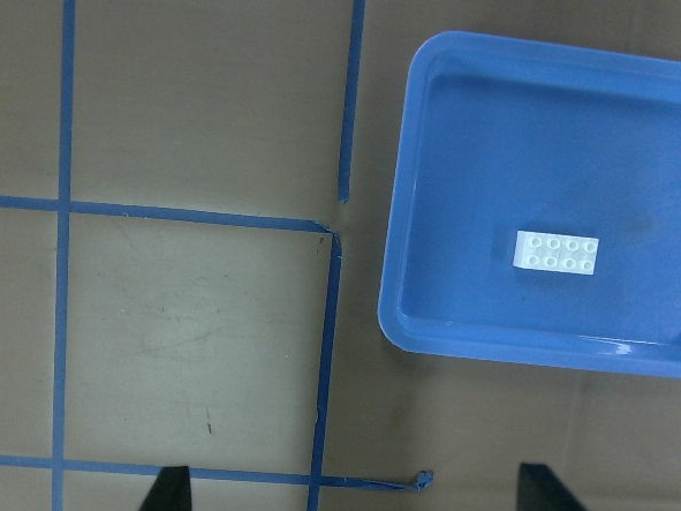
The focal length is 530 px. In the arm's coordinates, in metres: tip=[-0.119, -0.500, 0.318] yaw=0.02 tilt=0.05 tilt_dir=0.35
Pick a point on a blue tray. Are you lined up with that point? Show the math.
Blue tray: at (528, 135)
Spot straight below the gripper: (316, 306)
Error right in the image ~ 0.190 m
Error up in the image ~ 0.149 m
Image right, in the arm's axes = (cos(yaw), sin(yaw)) = (cos(0.02), sin(0.02)) = (1.000, 0.020)
Image up, in the arm's axes = (-sin(yaw), cos(yaw)) = (-0.020, 1.000)
Move = error right * image right + error up * image up = 0.190 * (1.000, 0.020) + 0.149 * (-0.020, 1.000) = (0.187, 0.153) m
Goal = tip + move = (-0.119, -0.500) + (0.187, 0.153) = (0.068, -0.347) m
Distance to move = sqrt(0.187**2 + 0.153**2) = 0.242 m
Lined up (within 0.02 m)? 0.242 >= 0.02, so no
